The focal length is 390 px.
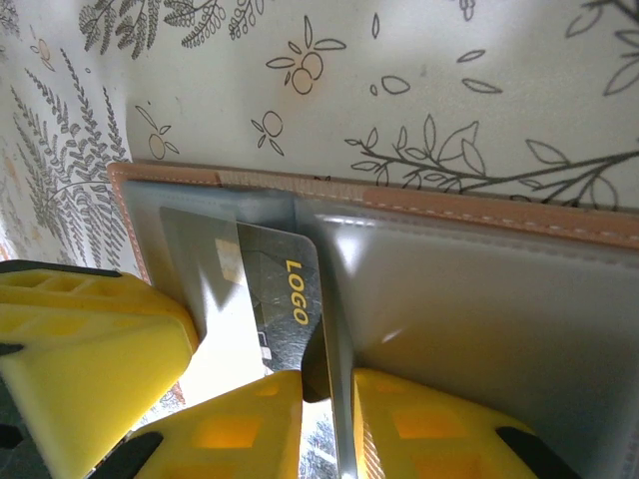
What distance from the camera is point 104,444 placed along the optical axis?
93 millimetres

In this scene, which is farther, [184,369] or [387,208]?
[184,369]

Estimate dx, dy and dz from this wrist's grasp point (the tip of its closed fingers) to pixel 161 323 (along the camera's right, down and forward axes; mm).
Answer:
(-44, -13, 11)

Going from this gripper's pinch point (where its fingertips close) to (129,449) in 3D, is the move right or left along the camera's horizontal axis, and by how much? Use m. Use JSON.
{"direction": "left", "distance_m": 0.031}

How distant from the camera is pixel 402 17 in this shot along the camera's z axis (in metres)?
0.060

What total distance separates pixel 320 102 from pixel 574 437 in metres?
0.074

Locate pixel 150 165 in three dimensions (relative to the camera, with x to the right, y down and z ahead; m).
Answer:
(-0.055, -0.024, 0.124)

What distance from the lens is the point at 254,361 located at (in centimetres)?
10.8

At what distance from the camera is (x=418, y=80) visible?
62mm

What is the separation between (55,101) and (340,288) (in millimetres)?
149

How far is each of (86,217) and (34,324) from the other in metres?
0.102

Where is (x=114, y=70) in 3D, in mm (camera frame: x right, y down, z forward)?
(-64, -52, 119)

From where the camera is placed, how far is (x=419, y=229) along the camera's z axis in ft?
0.226

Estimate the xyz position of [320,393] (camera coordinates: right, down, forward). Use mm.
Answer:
(0, 38, 96)

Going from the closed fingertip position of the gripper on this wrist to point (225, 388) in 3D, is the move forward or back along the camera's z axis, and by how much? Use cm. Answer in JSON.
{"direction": "forward", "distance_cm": 3.5}

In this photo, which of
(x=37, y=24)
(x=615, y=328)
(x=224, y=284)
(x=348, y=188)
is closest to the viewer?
(x=615, y=328)

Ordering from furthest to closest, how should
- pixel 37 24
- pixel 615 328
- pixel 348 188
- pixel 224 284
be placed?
1. pixel 37 24
2. pixel 224 284
3. pixel 348 188
4. pixel 615 328

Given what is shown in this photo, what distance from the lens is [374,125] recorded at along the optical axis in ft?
0.229

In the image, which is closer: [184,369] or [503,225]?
[503,225]

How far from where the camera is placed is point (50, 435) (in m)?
0.084

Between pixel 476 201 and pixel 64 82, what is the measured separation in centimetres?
15.6

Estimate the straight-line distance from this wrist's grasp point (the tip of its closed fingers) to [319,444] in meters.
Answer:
0.025

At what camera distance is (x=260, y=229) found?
0.085 meters

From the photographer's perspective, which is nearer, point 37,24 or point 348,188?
point 348,188

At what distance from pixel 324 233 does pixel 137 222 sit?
73 millimetres

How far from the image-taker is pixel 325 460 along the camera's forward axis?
10.8 cm

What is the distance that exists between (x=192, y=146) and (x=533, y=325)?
0.092m
